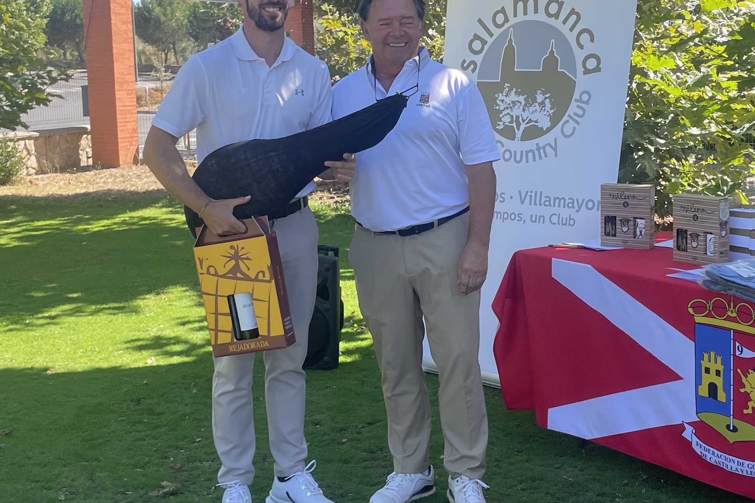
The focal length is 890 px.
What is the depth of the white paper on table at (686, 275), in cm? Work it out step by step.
Opposite edges: (667, 276), (705, 271)
Real size: about 14.1 cm
Apparent size = sqrt((705 - 667)^2 + (276 - 271)^2) = 38 px
Depth = focal length * real size / apparent size = 890 * 14.1 / 38 = 330.2 cm
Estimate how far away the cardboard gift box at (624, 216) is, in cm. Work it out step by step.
Opposite edges: (627, 183), (627, 248)
Real size: about 28.1 cm
Apparent size = 248 - 183 = 65 px
Depth = focal length * real size / apparent size = 890 * 28.1 / 65 = 384.8 cm
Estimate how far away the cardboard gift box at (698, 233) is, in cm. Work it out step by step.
Opposite edges: (702, 195), (702, 265)
Real size: about 27.2 cm
Apparent size = 265 - 195 = 70 px
Depth = focal length * real size / apparent size = 890 * 27.2 / 70 = 345.8 cm
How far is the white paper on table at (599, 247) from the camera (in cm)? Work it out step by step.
Opposite edges: (580, 241), (623, 248)
Real size: about 19.0 cm
Apparent size = sqrt((623 - 580)^2 + (248 - 241)^2) = 44 px
Depth = focal length * real size / apparent size = 890 * 19.0 / 44 = 384.3 cm
